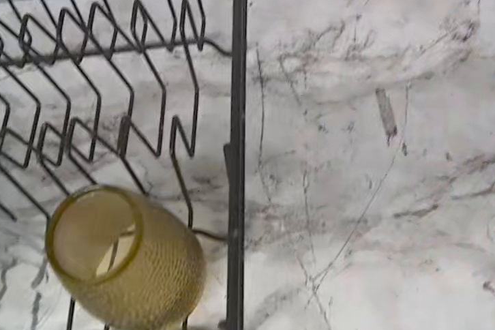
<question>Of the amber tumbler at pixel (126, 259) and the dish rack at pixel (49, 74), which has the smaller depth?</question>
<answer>The amber tumbler.</answer>
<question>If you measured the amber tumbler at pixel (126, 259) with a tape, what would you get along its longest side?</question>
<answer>3.6 in.</answer>
